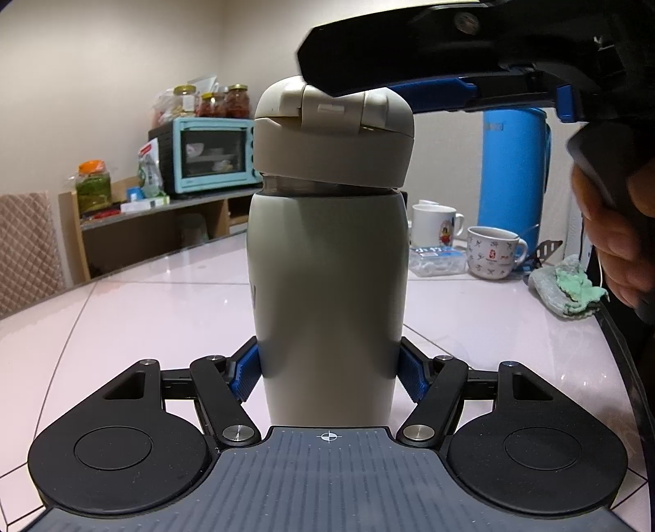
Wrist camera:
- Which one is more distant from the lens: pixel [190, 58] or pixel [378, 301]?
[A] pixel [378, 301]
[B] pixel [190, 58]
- B
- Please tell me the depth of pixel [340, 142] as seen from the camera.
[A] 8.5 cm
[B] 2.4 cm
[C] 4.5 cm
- A
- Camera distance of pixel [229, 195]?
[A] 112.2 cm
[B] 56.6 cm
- A
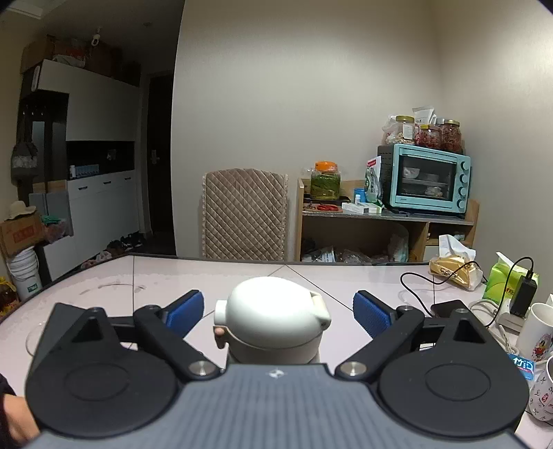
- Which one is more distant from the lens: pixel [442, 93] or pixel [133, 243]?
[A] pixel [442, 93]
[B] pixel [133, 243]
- B
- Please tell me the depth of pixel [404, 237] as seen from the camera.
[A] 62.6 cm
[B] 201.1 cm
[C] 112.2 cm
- C
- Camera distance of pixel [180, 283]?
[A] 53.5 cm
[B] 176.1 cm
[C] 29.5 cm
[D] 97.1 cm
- A
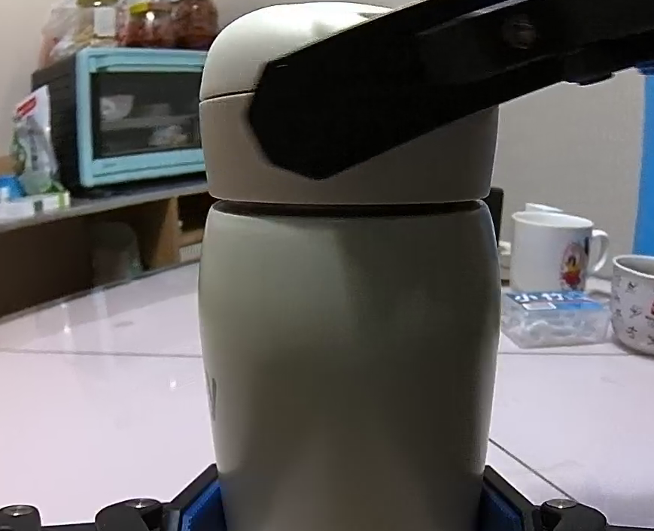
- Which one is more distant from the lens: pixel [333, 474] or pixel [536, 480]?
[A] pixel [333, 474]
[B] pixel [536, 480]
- B
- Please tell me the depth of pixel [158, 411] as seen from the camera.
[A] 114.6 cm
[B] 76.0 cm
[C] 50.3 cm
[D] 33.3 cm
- D
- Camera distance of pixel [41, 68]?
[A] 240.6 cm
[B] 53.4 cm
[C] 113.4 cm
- C
